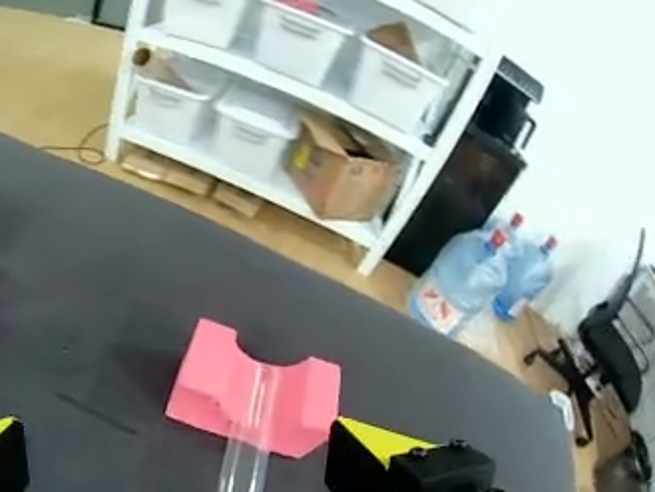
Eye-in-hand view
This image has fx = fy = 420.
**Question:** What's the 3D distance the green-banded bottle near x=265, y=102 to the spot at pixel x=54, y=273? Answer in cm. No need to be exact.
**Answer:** Can't see any green-banded bottle.

